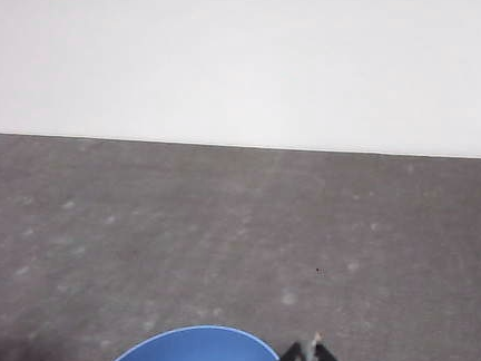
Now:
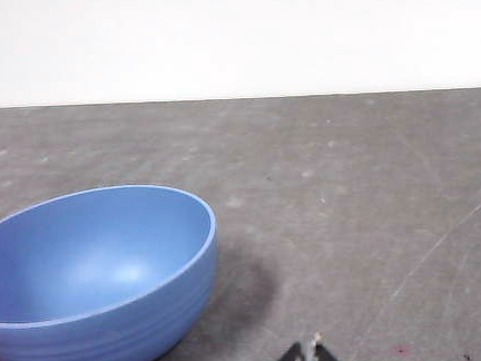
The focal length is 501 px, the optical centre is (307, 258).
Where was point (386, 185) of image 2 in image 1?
[425, 292]
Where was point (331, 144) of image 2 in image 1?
[373, 227]
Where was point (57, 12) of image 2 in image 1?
[117, 57]
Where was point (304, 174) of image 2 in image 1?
[350, 267]
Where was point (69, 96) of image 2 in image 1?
[124, 131]
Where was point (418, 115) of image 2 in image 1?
[455, 195]
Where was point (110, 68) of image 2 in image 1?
[165, 111]
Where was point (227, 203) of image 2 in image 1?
[282, 299]
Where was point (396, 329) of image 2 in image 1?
out of view
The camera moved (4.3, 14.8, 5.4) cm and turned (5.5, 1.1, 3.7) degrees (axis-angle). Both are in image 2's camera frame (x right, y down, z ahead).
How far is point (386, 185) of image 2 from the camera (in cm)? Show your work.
In image 1: (425, 292)
Lens distortion: small
Without the rotation = (425, 292) rotated by (-5.5, -1.1, -3.7) degrees = (420, 333)
Parallax in y = 333 − 185 = 148 px
Pixels from centre = 333 − 258 = 75 px
Depth = (focal length × move down − pixels from centre × move ahead) ÷ parallax = (501 × 14.8 − 75 × 5.4) ÷ 148 = (7414.8 − 405) ÷ 148 = 7009.8 ÷ 148 = 47.4 cm
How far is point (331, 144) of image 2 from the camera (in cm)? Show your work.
In image 1: (373, 227)
Lens distortion: small
Without the rotation = (373, 227) rotated by (-5.5, -1.1, -3.7) degrees = (363, 271)
Parallax in y = 271 − 144 = 127 px
Pixels from centre = 271 − 258 = 13 px
Depth = (focal length × move down − pixels from centre × move ahead) ÷ parallax = (501 × 14.8 − 13 × 5.4) ÷ 127 = (7414.8 − 70.2) ÷ 127 = 7344.6 ÷ 127 = 57.8 cm
